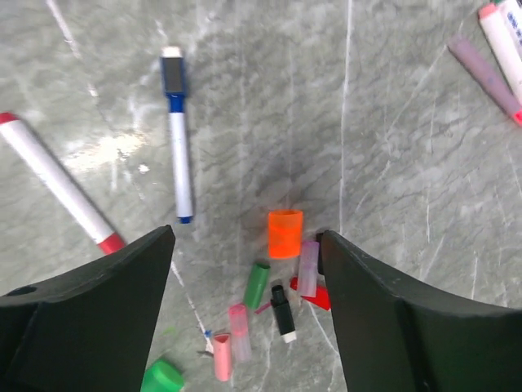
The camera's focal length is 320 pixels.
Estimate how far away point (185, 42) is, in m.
0.20
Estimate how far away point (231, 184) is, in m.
0.22
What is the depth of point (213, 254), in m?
0.22
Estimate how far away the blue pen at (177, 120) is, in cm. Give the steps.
Real size ≈ 11.1 cm
Edge pixels: (170, 46), (187, 223)
Size in the image = √((187 - 170)² + (223 - 46)²) = 178 px
Distance from the camera = focal length · real size / size in the image = 320 · 11.1 / 178 = 20.0 cm
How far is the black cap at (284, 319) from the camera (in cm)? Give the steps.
Real size ≈ 4.4 cm
Edge pixels: (275, 285), (290, 341)
Size in the image = √((290 - 275)² + (341 - 285)²) = 58 px
Distance from the camera = focal length · real size / size in the image = 320 · 4.4 / 58 = 24.3 cm
